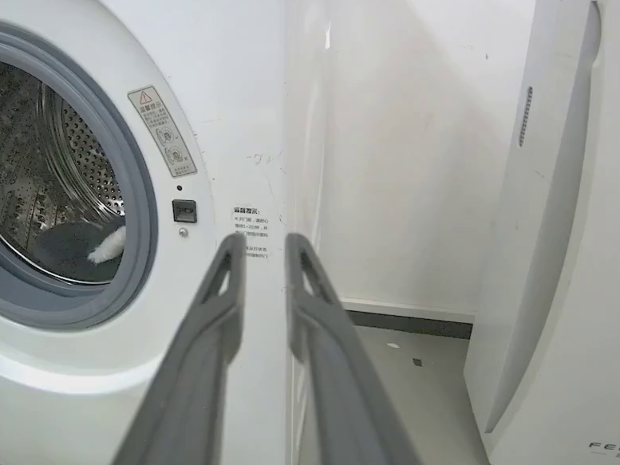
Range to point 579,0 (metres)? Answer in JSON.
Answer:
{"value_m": 0.430}
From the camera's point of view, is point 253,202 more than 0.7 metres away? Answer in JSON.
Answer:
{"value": false}
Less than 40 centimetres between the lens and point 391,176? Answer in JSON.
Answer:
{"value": false}
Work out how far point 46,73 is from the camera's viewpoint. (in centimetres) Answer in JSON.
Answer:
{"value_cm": 31.4}
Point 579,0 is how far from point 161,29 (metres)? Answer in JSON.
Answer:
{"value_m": 0.430}
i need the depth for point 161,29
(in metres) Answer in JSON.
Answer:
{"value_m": 0.279}
